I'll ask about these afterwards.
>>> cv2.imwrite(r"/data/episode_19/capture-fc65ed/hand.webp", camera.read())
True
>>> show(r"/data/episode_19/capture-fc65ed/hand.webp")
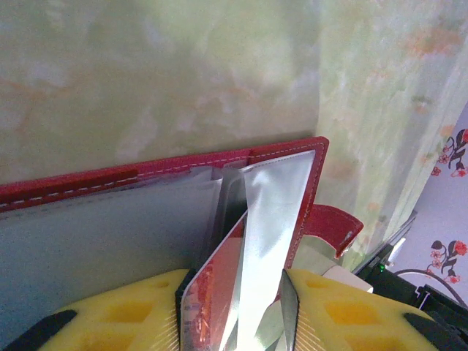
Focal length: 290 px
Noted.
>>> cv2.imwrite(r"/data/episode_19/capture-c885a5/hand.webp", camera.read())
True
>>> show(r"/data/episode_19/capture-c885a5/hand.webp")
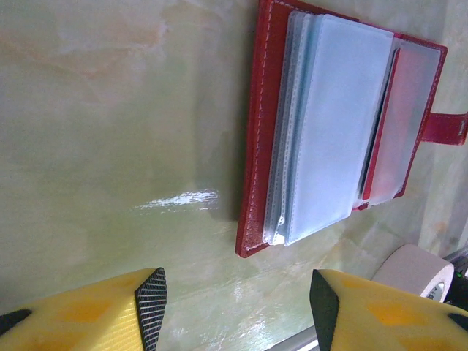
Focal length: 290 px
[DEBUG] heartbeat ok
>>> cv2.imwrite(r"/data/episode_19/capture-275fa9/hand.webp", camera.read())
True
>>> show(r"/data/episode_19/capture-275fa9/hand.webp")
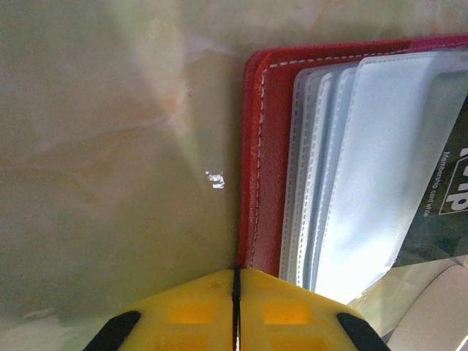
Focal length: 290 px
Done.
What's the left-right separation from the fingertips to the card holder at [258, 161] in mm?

Right: 5 mm.

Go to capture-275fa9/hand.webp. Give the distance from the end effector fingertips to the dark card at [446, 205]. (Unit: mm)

88 mm.

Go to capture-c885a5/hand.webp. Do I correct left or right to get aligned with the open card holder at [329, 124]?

Right.

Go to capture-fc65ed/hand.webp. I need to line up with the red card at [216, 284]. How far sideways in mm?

Left: 7 mm.

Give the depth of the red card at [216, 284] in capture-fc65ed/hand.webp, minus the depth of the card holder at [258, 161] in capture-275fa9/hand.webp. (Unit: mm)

21 mm.

